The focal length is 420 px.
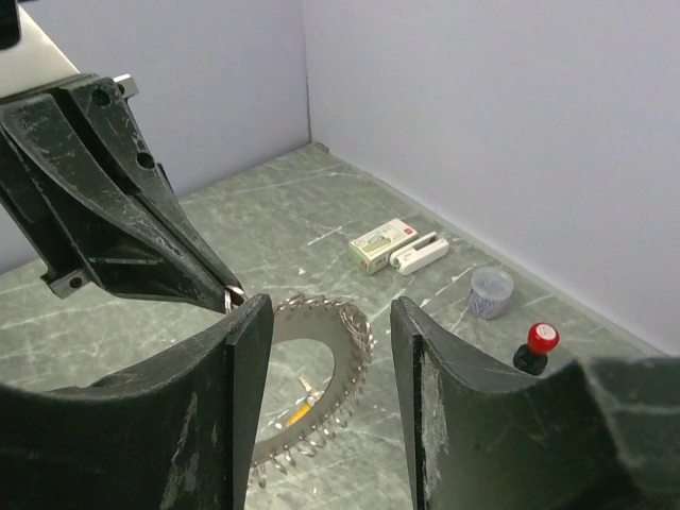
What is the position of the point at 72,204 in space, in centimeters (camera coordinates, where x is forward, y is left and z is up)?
(19.8, 13.2, 2.3)

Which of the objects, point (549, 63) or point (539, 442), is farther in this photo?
point (549, 63)

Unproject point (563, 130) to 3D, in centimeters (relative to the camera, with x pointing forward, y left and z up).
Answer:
(56.1, -29.2, 16.5)

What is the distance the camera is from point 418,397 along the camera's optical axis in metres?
0.096

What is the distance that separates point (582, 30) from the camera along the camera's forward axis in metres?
0.488

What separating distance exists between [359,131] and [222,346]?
0.839 meters

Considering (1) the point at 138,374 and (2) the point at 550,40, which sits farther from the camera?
(2) the point at 550,40

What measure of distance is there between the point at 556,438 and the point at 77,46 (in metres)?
0.783

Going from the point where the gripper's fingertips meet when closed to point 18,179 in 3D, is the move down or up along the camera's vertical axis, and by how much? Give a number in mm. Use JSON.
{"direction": "up", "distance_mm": 49}

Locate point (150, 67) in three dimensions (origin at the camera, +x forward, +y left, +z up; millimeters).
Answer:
(700, 334, 312)

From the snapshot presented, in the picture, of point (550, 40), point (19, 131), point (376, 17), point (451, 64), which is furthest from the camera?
point (376, 17)

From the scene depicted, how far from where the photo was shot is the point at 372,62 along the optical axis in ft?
2.507

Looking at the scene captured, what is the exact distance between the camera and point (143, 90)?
712mm

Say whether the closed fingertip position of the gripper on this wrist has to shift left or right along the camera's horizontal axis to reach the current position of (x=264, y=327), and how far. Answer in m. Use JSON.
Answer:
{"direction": "left", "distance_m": 0.024}

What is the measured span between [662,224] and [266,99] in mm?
741

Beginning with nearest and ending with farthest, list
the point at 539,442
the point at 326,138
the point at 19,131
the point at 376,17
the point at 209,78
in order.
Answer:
the point at 539,442 < the point at 19,131 < the point at 376,17 < the point at 209,78 < the point at 326,138

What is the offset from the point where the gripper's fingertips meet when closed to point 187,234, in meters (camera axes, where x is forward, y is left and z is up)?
(0.048, 0.073, 0.025)

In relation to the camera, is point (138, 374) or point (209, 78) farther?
point (209, 78)

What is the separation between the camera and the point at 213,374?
8.4cm

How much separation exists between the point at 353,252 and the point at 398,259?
77 millimetres

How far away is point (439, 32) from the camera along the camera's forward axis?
63.2 cm

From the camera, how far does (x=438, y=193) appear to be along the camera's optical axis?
0.802 m

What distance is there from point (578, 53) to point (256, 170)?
63.7 cm

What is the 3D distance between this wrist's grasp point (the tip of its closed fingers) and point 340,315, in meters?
0.074

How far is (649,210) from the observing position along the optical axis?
526 mm

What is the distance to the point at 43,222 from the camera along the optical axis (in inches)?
7.96

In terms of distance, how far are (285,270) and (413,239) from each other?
22.4 cm
